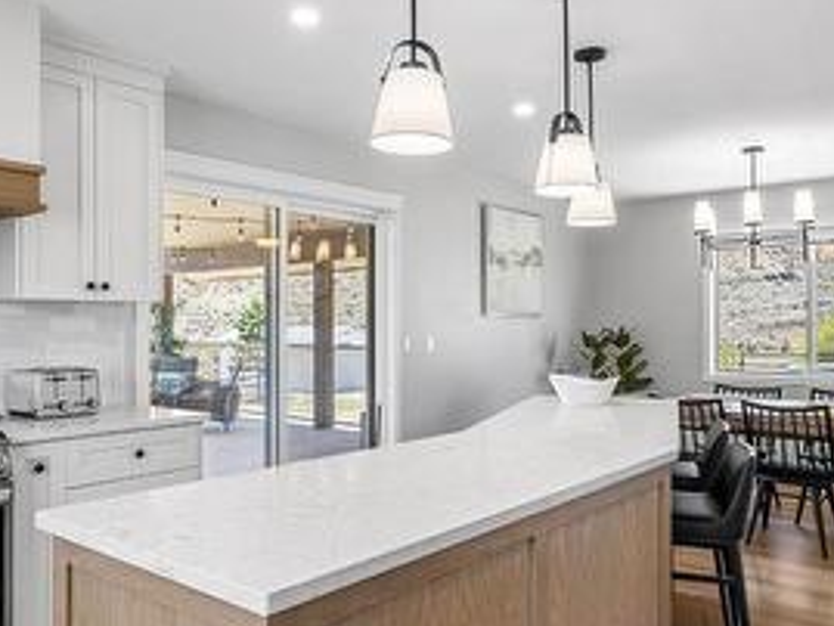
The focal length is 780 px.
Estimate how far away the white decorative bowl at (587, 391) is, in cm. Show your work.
Edge pixels: (548, 380), (617, 385)
True span ≈ 30.4 cm
Span in the image = √((617 - 548)² + (385 - 380)²) = 69 px
Depth = focal length · true span / span in the image = 780 · 30.4 / 69 = 343.7 cm
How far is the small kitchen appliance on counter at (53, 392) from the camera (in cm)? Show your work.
Edge pixels: (4, 394), (101, 390)
True span ≈ 37.7 cm
Span in the image = √((101 - 4)² + (394 - 390)²) = 97 px
Depth = focal length · true span / span in the image = 780 · 37.7 / 97 = 303.2 cm
